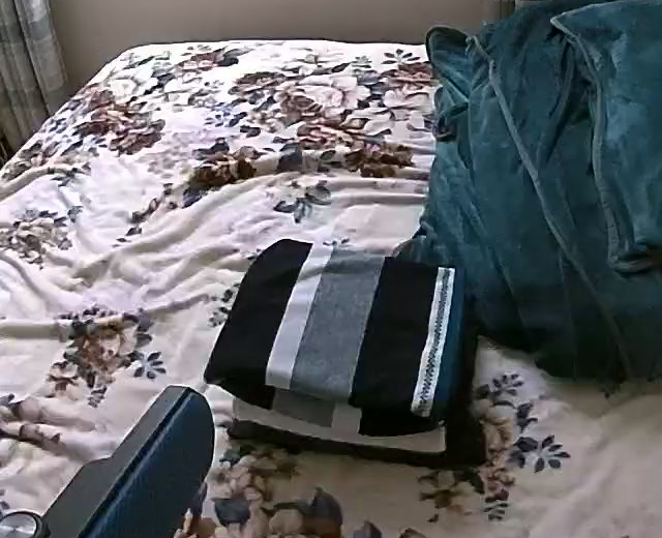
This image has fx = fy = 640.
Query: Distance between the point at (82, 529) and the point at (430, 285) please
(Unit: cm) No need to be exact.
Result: 50 centimeters
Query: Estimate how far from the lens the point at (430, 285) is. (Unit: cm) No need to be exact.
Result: 58 centimeters
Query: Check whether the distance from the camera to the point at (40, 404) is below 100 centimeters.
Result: Yes
